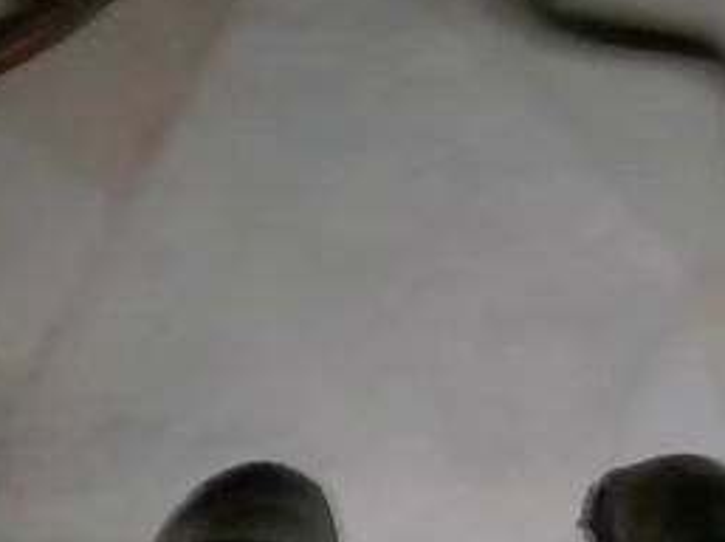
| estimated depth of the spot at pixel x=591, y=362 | 0.704 meters |
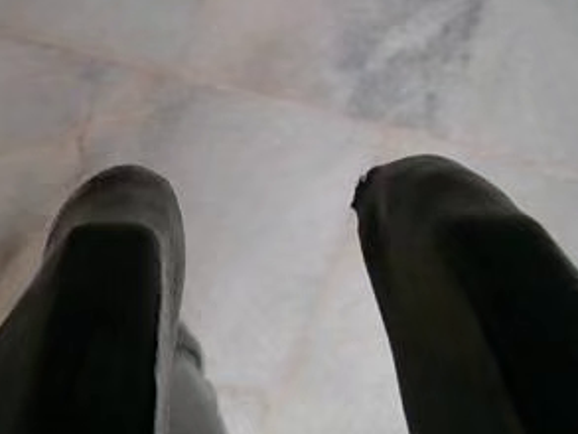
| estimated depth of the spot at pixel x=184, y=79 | 0.618 meters |
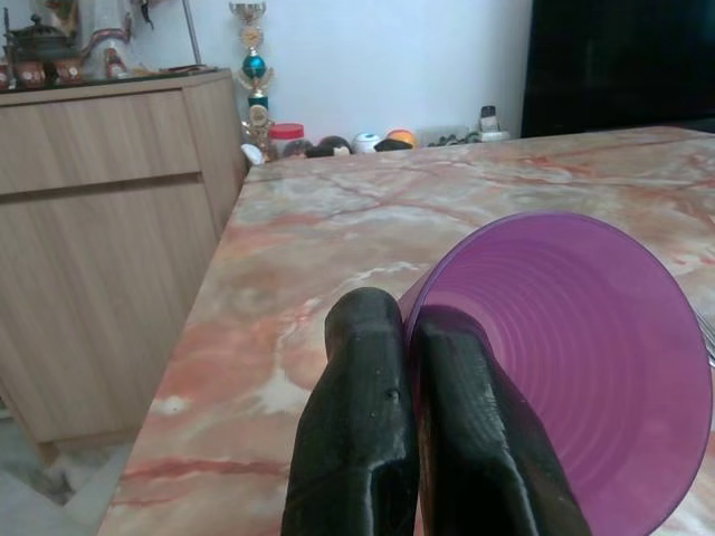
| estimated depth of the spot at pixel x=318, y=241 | 0.491 meters |
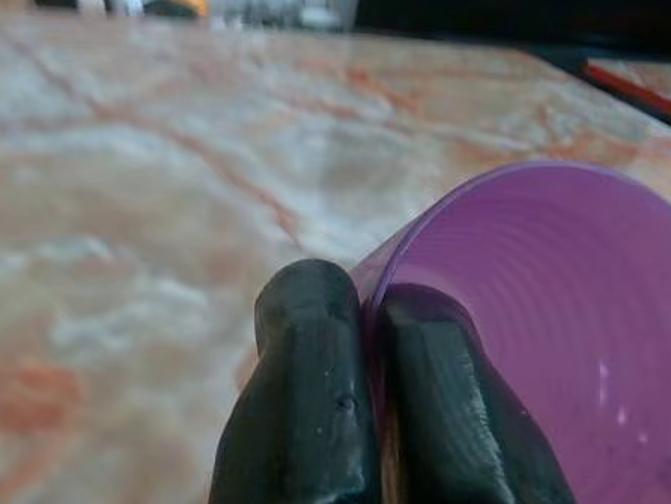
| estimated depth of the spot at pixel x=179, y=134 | 0.477 meters |
